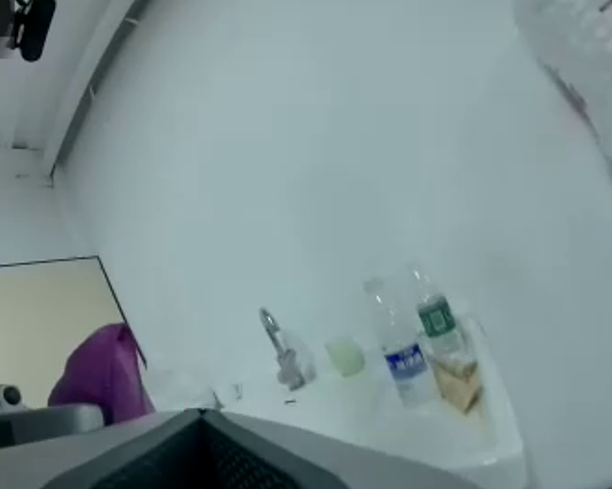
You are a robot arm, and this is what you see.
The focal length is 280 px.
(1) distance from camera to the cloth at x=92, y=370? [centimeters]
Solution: It's 12.6cm away.
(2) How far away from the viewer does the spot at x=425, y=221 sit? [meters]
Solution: Depth: 0.694m.
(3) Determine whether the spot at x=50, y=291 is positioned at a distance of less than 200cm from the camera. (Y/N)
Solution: Y
